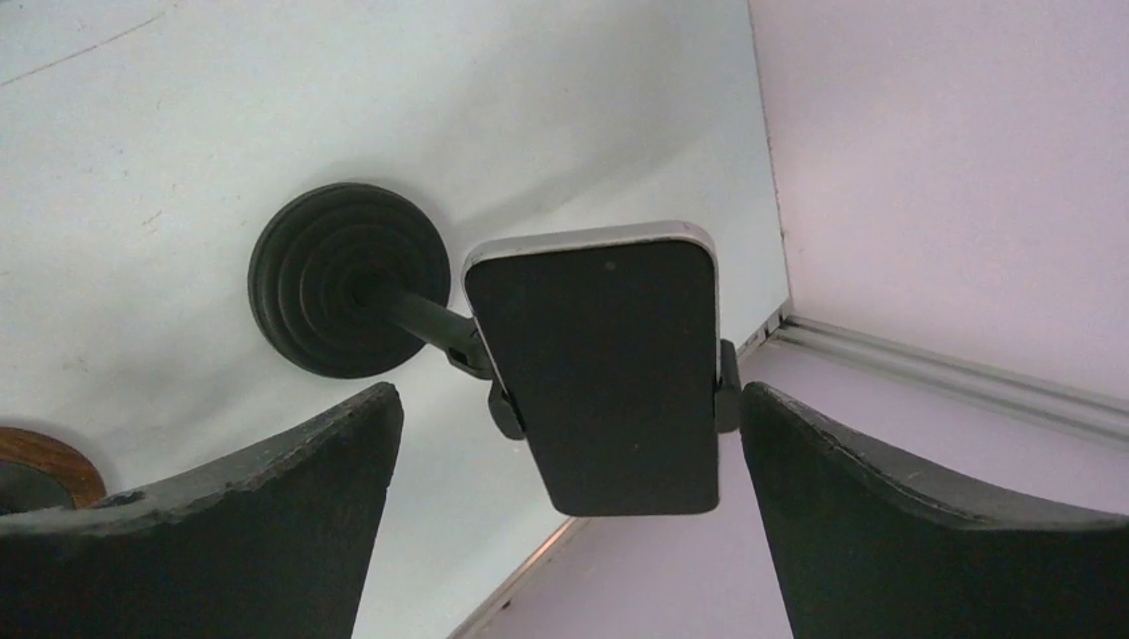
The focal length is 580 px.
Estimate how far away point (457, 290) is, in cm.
37.9
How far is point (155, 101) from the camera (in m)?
0.255
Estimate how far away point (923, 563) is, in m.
0.069
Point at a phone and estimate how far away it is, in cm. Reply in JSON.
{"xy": [594, 300], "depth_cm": 16.0}
